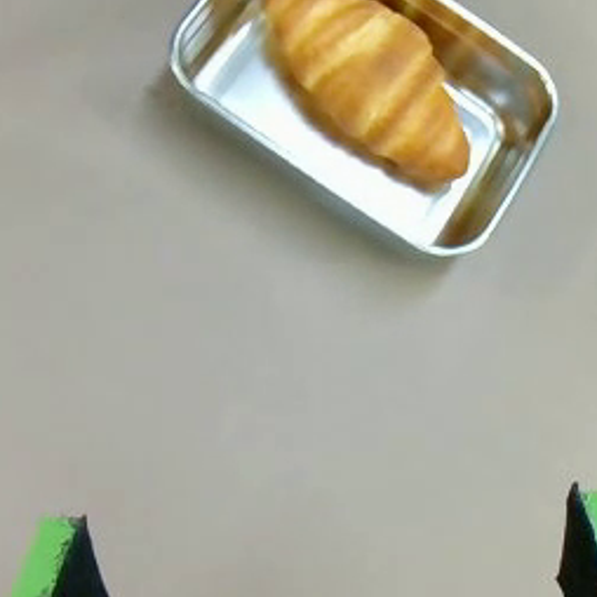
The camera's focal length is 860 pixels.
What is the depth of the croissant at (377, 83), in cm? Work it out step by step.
Real span ≈ 12.9 cm
Edges: (261, 15), (464, 134)
Apparent span = √((464 − 261)² + (134 − 15)²) = 235 px
Depth = focal length × real span / apparent span = 860 × 12.9 / 235 = 47.2 cm
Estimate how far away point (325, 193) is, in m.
0.435
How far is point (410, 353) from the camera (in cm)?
45.4
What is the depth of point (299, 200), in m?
0.460
